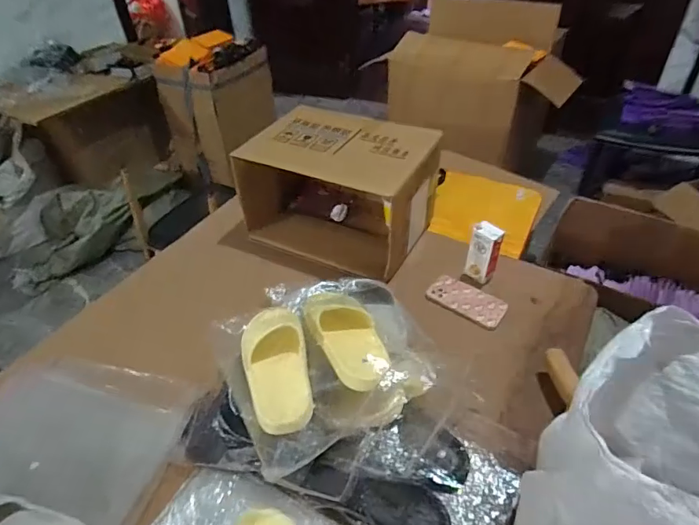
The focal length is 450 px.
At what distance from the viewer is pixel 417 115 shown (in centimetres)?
213.1

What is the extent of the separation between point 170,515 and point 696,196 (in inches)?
75.00

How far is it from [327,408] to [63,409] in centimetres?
47.3

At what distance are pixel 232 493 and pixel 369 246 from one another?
27.03 inches

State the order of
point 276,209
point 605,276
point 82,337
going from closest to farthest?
point 82,337, point 276,209, point 605,276

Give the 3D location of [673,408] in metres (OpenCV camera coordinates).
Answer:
(0.428, 0.193, 0.591)

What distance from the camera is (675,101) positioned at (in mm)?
1674

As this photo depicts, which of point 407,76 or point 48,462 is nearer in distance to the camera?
point 48,462

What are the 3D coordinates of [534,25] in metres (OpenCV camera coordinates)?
(0.768, -0.983, 1.854)

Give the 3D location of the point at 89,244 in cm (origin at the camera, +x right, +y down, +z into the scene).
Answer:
(-106.7, -7.6, 183.0)

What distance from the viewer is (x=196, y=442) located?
70.2cm

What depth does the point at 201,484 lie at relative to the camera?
68.2cm

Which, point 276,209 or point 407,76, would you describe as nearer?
point 276,209

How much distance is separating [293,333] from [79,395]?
40.7 centimetres

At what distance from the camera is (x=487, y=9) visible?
189.9 cm

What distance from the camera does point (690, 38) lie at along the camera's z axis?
1805 mm

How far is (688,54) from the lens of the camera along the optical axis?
5.970 feet

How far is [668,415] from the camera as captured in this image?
0.60m

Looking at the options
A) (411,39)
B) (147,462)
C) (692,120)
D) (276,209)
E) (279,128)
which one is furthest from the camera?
(411,39)

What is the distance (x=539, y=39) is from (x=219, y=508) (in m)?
2.02

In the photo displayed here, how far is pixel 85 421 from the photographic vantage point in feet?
2.47

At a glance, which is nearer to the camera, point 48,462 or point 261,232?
point 48,462

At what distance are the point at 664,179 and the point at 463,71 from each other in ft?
3.31
